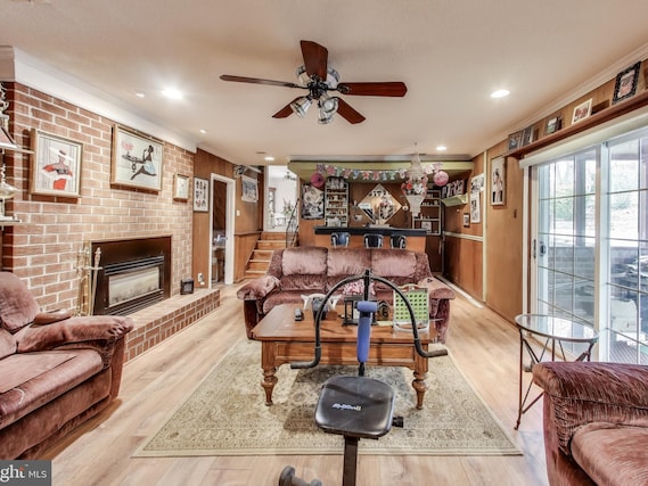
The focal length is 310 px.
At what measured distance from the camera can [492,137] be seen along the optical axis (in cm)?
418

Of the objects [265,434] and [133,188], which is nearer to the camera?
[265,434]

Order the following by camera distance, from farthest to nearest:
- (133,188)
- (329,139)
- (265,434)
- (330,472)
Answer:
(329,139)
(133,188)
(265,434)
(330,472)

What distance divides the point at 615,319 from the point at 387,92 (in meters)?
2.46

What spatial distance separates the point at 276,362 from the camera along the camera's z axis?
2023 mm

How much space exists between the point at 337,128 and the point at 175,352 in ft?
10.3

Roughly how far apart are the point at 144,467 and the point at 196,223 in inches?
149

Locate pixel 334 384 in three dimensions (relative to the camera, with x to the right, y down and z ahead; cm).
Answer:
(5, 58, 127)

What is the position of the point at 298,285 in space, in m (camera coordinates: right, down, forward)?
(-0.29, 0.51, 3.74)

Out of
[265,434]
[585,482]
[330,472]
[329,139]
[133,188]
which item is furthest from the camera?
[329,139]

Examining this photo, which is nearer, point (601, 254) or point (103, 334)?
point (103, 334)

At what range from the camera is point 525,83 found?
2.58 metres

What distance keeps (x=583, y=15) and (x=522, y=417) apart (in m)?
2.44

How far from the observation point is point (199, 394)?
7.33 ft

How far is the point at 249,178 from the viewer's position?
23.9 feet

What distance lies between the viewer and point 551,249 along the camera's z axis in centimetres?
313

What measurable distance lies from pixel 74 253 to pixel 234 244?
3395mm

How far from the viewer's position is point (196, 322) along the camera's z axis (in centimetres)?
388

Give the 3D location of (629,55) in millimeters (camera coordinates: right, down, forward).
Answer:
(2152, -1323, 2080)

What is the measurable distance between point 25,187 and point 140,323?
1432 millimetres

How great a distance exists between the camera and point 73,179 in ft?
9.12

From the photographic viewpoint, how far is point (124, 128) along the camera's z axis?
3344 millimetres

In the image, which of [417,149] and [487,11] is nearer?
[487,11]
